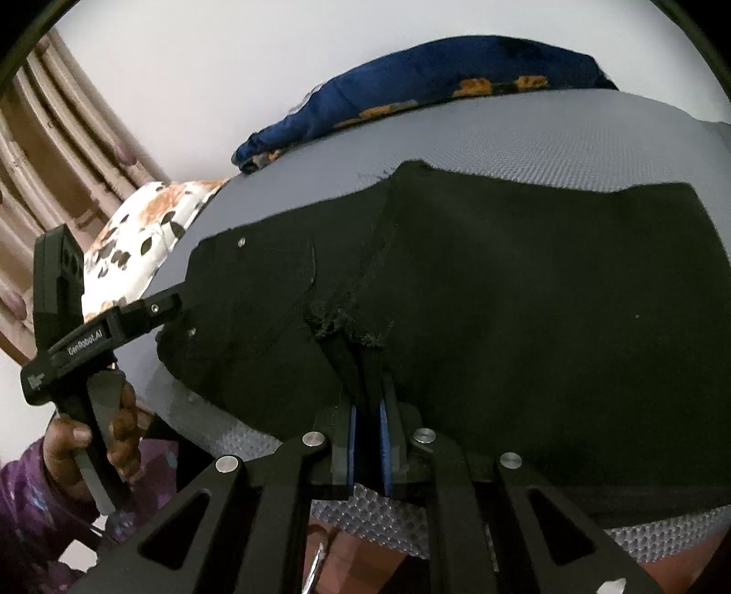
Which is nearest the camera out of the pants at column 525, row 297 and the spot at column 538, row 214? the pants at column 525, row 297
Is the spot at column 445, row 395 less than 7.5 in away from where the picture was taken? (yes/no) yes
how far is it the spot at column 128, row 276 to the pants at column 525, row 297 ~30.7 in
